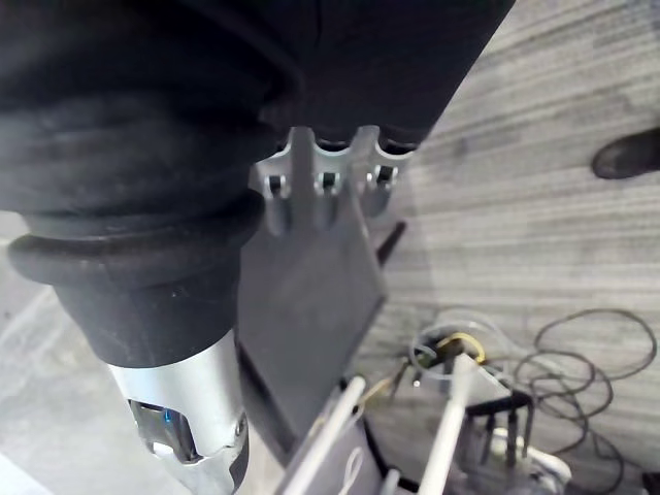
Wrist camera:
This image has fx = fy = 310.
- the surface at (x=373, y=426) depth value: 133.2 cm.
- distance the surface at (x=317, y=250) to the surface at (x=420, y=164): 36.4 cm.
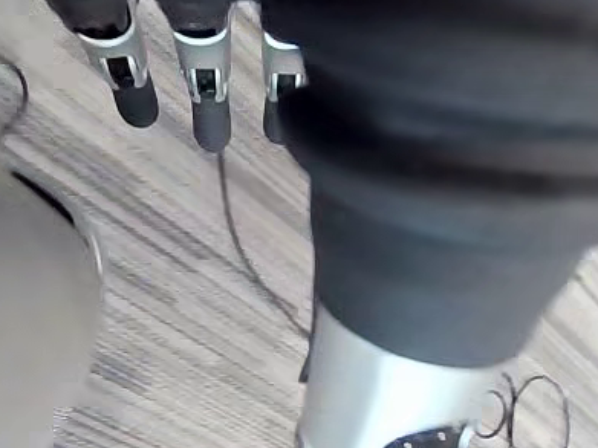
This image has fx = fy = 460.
- the surface at (x=351, y=126) depth value: 6.4 cm.
- distance the surface at (x=155, y=289) to the surface at (x=525, y=251): 57.1 cm.
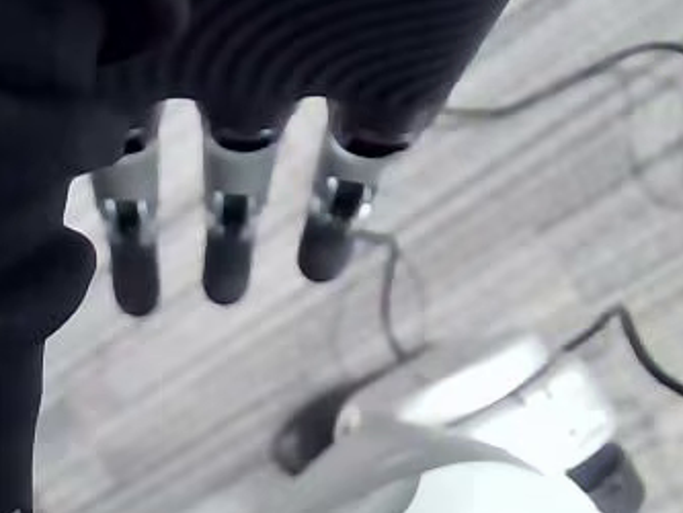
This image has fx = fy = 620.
- the surface at (x=651, y=154) depth value: 58.8 cm.
- distance the surface at (x=651, y=154) to the surface at (x=294, y=417): 36.8 cm.
